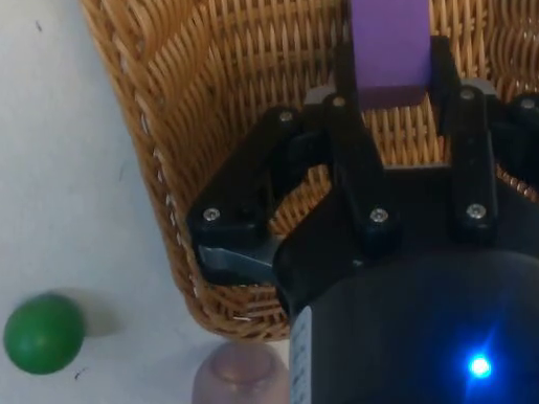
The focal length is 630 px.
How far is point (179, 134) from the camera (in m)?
0.27
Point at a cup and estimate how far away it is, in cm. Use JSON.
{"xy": [242, 375], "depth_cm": 41.9}
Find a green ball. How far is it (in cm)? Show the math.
Location: (42, 333)
Opposite edges: (9, 319), (79, 347)
Size in the image = sqrt((79 - 9)**2 + (347 - 319)**2) = 75 px
True size ~ 4.3 cm
Distance = focal length * true size / size in the image = 630 * 4.3 / 75 = 36.1 cm
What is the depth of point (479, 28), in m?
0.30
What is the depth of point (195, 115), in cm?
27.9
